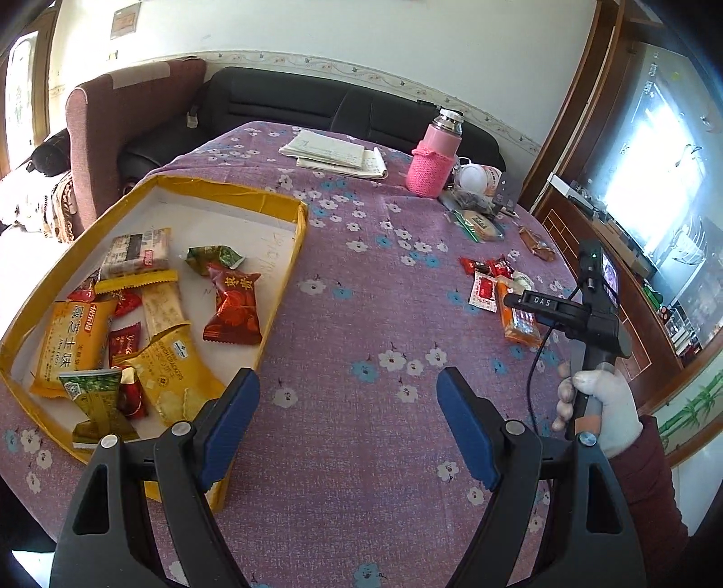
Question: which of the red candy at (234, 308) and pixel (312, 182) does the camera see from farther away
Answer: It would be pixel (312, 182).

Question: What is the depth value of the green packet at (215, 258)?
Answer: I'd estimate 236 millimetres.

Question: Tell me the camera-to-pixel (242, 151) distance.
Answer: Somewhere near 472 millimetres.

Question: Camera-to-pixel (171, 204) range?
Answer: Its depth is about 308 millimetres.

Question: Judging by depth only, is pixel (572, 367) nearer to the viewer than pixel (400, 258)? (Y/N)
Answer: Y.

